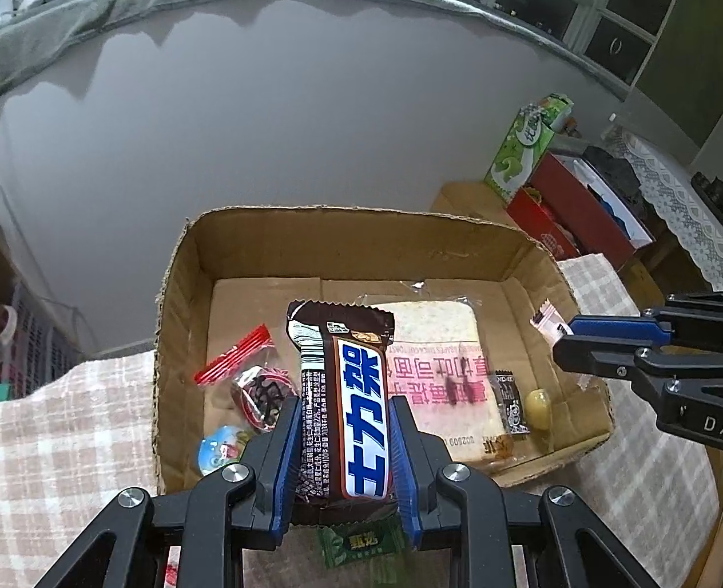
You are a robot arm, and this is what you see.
Query: Of the two, the wrapped bread pack at x=436, y=370 and pixel x=523, y=520, which one is farther back?
Result: The wrapped bread pack at x=436, y=370 is the more distant one.
Query: How far is the cardboard box at x=353, y=227 from me, looking through this camera?
Result: 8.9in from the camera.
Query: Am I right that the brown chocolate bar at x=347, y=410 is closer to the camera than the green packet at x=358, y=548, or not?
Result: yes
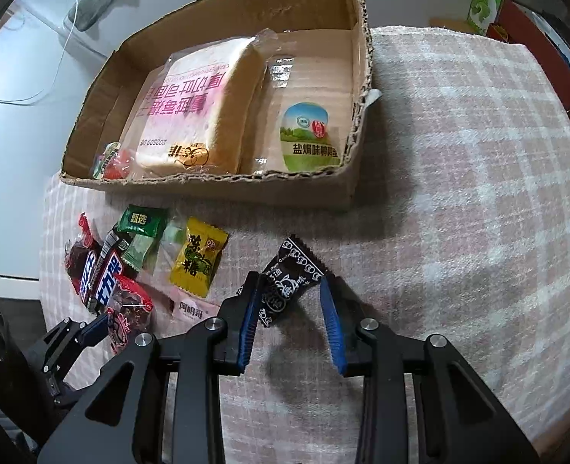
Query: How far is the egg packet at x=311, y=135 from me, looking through this camera?
Result: 4.3in from the camera.
